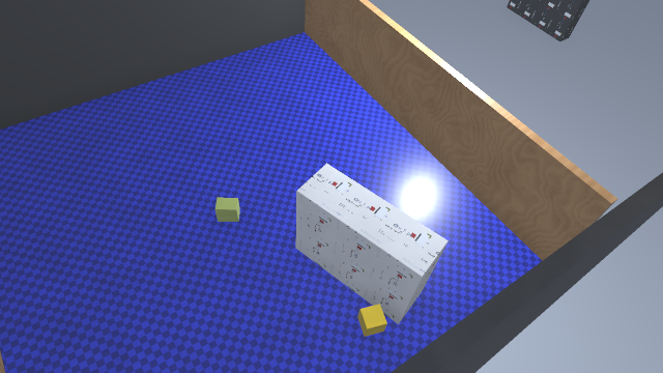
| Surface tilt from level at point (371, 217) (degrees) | 0° |
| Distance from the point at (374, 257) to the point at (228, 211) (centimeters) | 35.3 centimeters |
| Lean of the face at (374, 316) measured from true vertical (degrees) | 90° |
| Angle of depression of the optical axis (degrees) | 52° |
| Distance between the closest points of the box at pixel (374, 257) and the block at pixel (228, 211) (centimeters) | 14.2 centimeters |
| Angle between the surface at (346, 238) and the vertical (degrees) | 0° |
